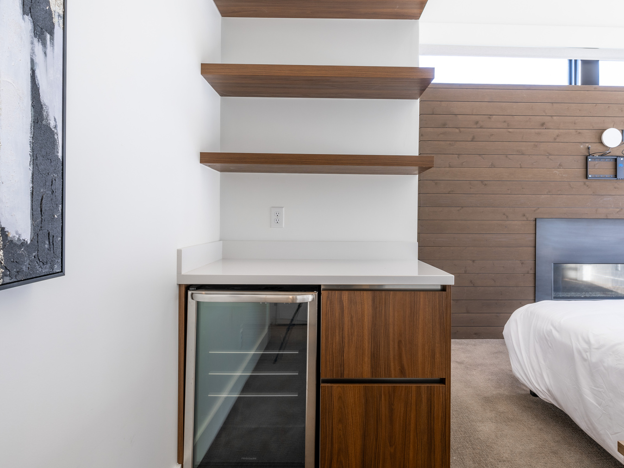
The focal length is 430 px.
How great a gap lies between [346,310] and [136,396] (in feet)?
2.60

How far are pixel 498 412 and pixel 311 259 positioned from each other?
1.44m

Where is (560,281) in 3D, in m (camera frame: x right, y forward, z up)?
(2.38, 4.00, -0.45)

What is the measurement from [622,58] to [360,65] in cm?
322

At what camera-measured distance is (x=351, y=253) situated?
7.74ft

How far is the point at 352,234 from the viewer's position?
238cm

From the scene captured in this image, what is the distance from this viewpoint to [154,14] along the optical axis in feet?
4.58

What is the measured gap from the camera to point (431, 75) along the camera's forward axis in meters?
1.93

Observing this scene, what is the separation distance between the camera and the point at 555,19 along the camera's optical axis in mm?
3807

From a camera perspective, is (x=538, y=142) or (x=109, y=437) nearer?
(x=109, y=437)

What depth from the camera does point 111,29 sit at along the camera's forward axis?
43.7 inches

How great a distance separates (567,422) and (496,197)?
2.13 meters

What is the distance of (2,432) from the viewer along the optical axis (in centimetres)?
79

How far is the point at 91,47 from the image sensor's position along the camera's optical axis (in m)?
1.02

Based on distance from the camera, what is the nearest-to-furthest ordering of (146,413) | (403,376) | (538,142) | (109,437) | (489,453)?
1. (109,437)
2. (146,413)
3. (403,376)
4. (489,453)
5. (538,142)

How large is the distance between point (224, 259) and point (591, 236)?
3533mm

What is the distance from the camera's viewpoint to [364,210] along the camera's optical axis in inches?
93.5

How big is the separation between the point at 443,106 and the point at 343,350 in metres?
2.95

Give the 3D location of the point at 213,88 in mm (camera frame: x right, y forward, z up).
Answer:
(-499, 2180, 750)

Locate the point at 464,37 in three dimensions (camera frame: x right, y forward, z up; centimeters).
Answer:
(144, 387, 185)

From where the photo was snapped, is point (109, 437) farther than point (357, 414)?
No

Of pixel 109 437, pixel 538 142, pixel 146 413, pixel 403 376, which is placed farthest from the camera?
pixel 538 142

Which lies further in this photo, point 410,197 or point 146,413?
point 410,197
